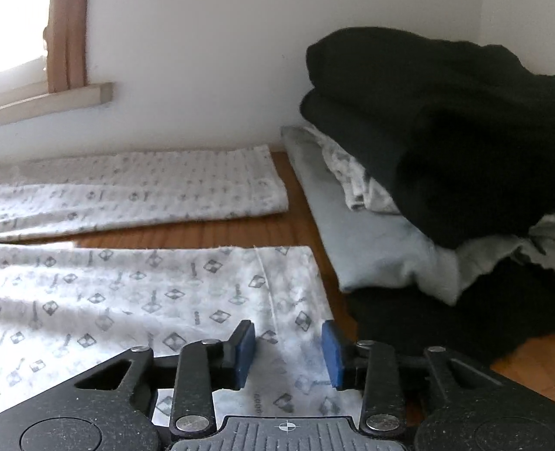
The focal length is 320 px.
From the camera's viewpoint, the closer of the spot at (222, 256) and the white patterned garment at (109, 301) is the white patterned garment at (109, 301).
From the camera's viewpoint, the closer of the spot at (17, 214) and the wood tabletop at (542, 361) is the wood tabletop at (542, 361).
From the camera's viewpoint, the closer of the spot at (552, 206) and the spot at (483, 101) is the spot at (483, 101).
From the camera's viewpoint, the closer of the spot at (185, 75) and the spot at (357, 84) is the spot at (357, 84).
